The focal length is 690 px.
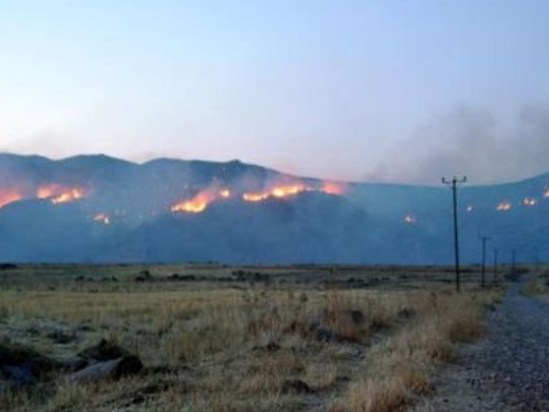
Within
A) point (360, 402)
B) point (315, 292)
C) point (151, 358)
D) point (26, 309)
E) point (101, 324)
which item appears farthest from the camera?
point (315, 292)

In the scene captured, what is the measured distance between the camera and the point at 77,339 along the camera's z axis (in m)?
21.7

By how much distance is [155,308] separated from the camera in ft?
117

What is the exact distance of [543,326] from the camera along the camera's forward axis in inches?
1061

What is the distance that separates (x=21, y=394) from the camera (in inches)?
490

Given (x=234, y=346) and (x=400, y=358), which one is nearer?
(x=400, y=358)

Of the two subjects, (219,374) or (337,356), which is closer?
(219,374)

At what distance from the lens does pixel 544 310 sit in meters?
38.1

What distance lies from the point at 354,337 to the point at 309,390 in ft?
26.1

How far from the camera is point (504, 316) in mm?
33163

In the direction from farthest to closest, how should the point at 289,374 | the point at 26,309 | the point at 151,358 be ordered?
1. the point at 26,309
2. the point at 151,358
3. the point at 289,374

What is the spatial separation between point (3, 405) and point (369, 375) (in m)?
6.64

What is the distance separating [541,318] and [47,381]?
82.0ft

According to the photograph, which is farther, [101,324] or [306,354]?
[101,324]

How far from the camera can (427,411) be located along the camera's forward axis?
389 inches

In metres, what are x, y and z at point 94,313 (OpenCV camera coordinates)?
(-8.38, 5.02, 32.46)

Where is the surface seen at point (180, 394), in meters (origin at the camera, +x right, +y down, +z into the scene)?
(-1.65, 3.31, 12.16)

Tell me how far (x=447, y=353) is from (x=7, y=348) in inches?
402

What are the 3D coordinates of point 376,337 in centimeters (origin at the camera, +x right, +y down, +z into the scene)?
(322, 414, 2149)

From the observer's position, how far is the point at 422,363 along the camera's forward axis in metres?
14.9

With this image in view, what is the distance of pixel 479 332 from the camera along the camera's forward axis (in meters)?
23.0

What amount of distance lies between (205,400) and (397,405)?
125 inches

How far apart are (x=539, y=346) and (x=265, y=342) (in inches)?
313
